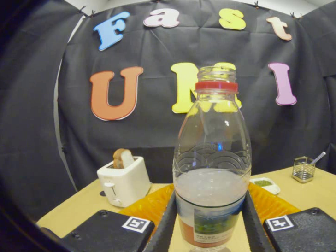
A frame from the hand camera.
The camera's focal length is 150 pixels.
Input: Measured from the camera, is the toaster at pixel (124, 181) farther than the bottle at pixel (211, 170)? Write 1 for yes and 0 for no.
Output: 1
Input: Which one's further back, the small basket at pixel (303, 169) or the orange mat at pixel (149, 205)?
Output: small basket
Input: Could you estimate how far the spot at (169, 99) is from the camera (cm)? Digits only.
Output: 71.6
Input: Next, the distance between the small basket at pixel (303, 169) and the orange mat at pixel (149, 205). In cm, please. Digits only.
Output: 62.8
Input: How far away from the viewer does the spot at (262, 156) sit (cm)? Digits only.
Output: 66.5
